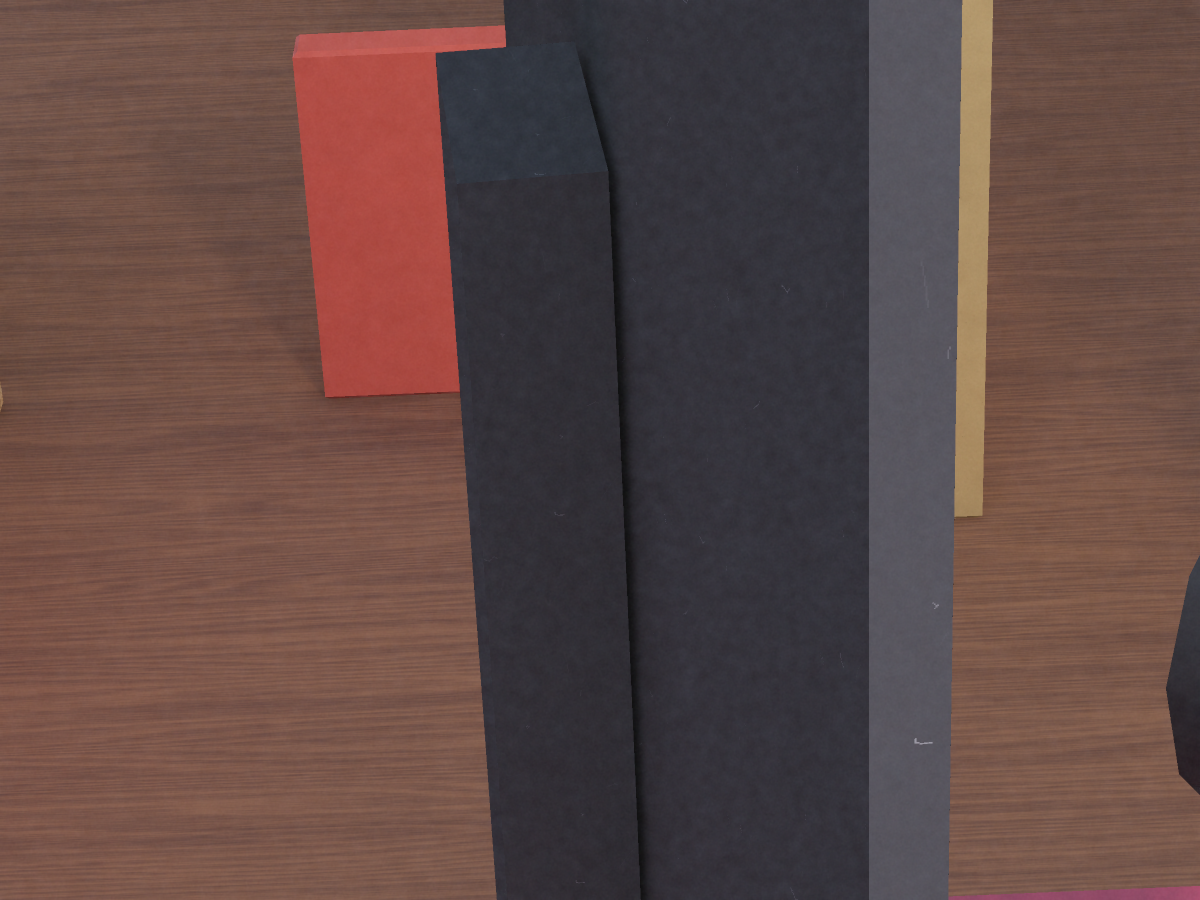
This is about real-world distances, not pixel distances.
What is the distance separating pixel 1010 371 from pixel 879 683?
268.4 centimetres

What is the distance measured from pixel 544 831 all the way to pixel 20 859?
73.06 inches

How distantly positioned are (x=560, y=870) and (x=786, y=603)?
24.8cm

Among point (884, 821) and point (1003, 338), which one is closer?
point (884, 821)

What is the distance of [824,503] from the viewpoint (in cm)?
32.7

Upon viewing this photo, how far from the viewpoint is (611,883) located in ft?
1.990

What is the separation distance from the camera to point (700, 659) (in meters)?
0.469

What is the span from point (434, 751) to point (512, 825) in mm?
1901

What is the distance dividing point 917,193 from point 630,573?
304 millimetres

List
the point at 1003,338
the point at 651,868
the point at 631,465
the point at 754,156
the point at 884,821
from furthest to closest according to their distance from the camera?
1. the point at 1003,338
2. the point at 651,868
3. the point at 631,465
4. the point at 754,156
5. the point at 884,821

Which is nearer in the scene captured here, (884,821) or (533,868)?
(884,821)

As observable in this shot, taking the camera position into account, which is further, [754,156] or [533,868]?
[533,868]

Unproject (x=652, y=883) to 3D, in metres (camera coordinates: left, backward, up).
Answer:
(-0.010, -0.597, -0.080)

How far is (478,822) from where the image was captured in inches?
94.80

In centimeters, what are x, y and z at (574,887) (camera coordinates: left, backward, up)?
(0.5, -60.6, -8.2)

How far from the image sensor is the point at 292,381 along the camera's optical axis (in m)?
3.009

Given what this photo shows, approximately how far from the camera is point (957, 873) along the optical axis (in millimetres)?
2331

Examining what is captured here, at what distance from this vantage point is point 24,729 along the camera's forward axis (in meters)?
2.537

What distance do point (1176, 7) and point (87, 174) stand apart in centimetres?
124.3

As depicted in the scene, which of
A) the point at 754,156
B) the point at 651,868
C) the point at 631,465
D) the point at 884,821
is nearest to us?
the point at 884,821

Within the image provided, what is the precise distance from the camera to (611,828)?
1.969ft

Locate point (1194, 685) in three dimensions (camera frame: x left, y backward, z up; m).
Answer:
(-0.110, -0.599, -0.044)

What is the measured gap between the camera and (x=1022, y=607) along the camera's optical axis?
262.8 cm
